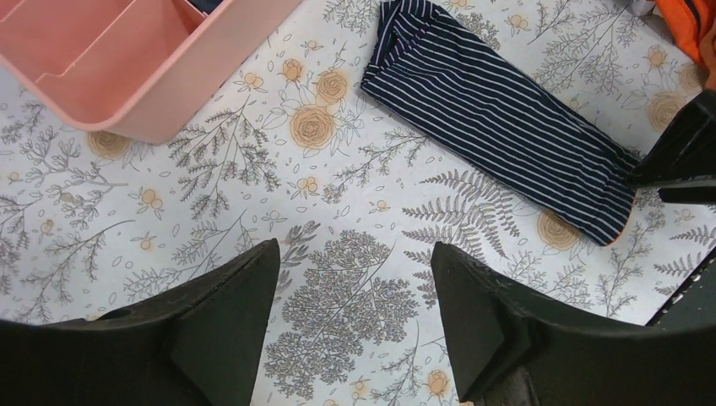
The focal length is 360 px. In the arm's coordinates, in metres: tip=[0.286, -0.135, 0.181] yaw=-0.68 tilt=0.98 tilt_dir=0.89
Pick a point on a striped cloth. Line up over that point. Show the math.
Striped cloth: at (438, 78)
Spot straight below the gripper: (356, 248)
Offset right in the image ≈ 0.073 m
Offset up in the image ≈ 0.150 m
Image right, in the arm's axes = (cos(yaw), sin(yaw)) = (cos(-0.68), sin(-0.68)) = (0.778, -0.629)
Image up, in the arm's axes = (-sin(yaw), cos(yaw)) = (0.629, 0.778)
Move = offset right * image right + offset up * image up = 0.073 * (0.778, -0.629) + 0.150 * (0.629, 0.778) = (0.151, 0.071) m
New position = tip + move = (0.286, -0.135) + (0.151, 0.071) = (0.437, -0.064) m
Distance to move = sqrt(0.151^2 + 0.071^2) = 0.167 m
Lined up before the move (within 0.02 m)? 0.167 >= 0.02, so no
